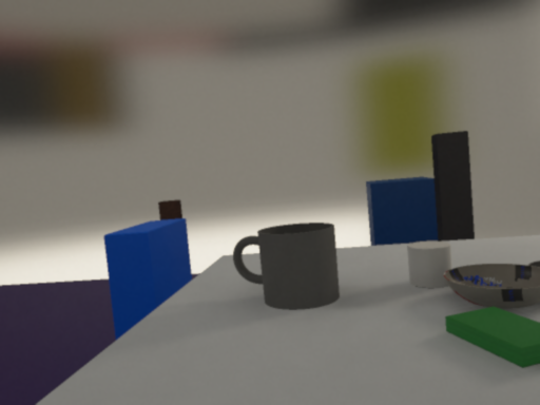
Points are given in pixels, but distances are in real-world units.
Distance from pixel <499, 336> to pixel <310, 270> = 17.5 centimeters
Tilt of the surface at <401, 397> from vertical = 90°
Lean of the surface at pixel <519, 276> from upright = 39°
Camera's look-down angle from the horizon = 4°
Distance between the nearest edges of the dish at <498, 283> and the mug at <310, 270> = 9.9 centimeters
